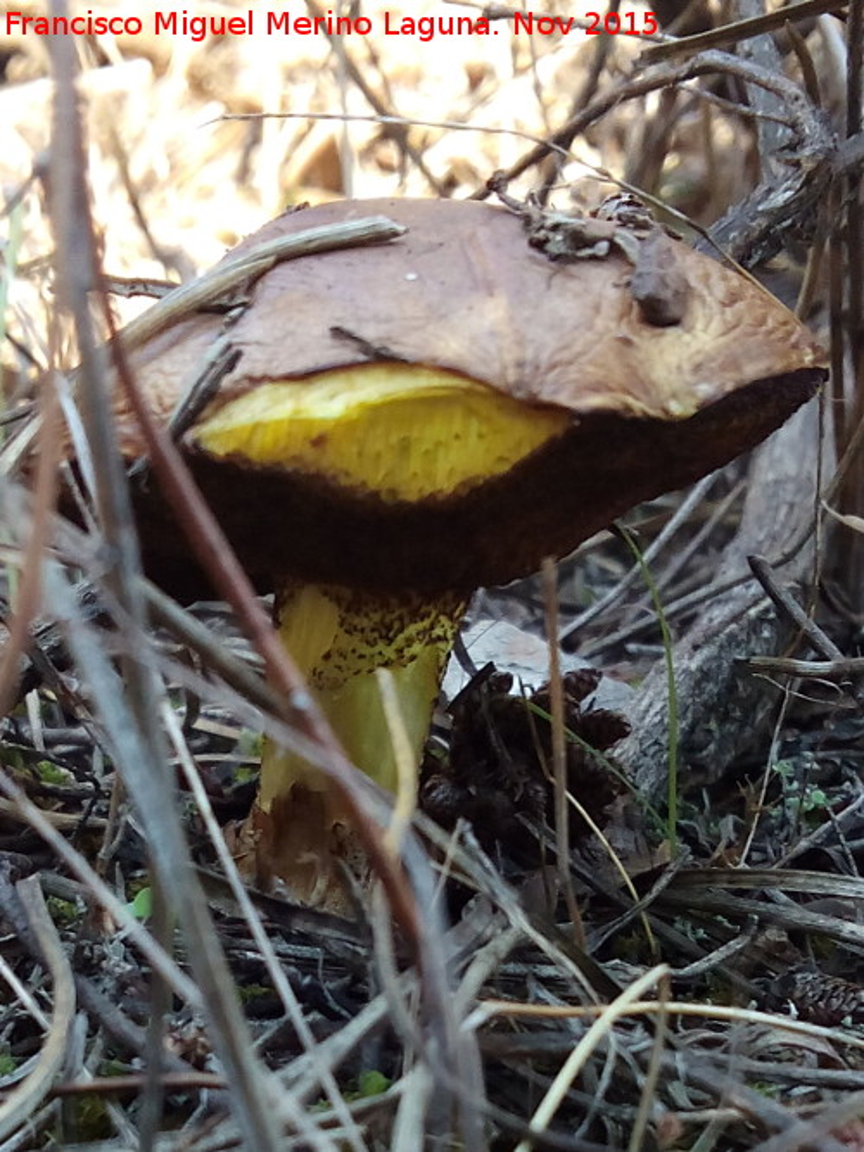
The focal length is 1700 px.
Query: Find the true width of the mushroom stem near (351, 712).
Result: 2.0 centimeters, roughly.
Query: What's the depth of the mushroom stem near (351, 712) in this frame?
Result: Roughly 19.5 centimeters from the viewpoint.
